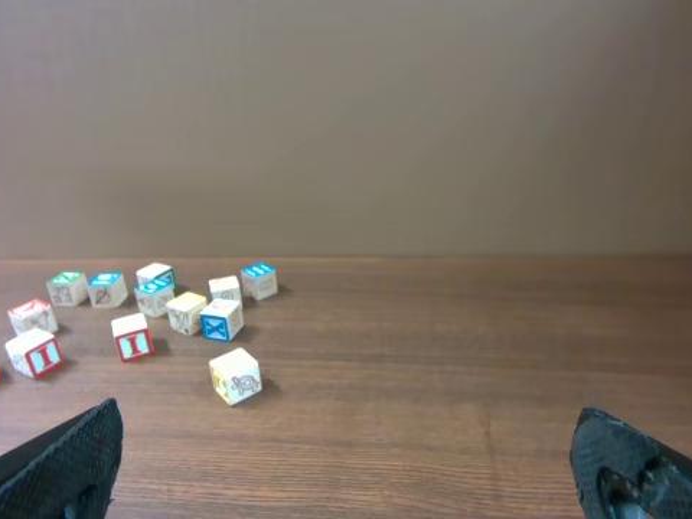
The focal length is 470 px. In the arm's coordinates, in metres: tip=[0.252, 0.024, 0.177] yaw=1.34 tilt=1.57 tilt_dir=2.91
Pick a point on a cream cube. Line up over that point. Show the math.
Cream cube: at (186, 307)
Spot straight below the gripper: below the picture
Gap right in the picture ≈ -0.169 m
Gap up in the picture ≈ 0.331 m
Picture right, in the arm's axes = (cos(yaw), sin(yaw)) = (cos(1.34), sin(1.34)) = (0.229, 0.973)
Picture up, in the arm's axes = (-sin(yaw), cos(yaw)) = (-0.973, 0.229)
Move = gap right · picture right + gap up · picture up = -0.169 · (0.229, 0.973) + 0.331 · (-0.973, 0.229) = (-0.361, -0.089) m
New position = tip + move = (0.252, 0.024) + (-0.361, -0.089) = (-0.109, -0.065) m
Length of the move = √((-0.361)² + (-0.089)²) = 0.372 m
Lined up to begin with (within 0.02 m)? 0.372 ≥ 0.02, so no
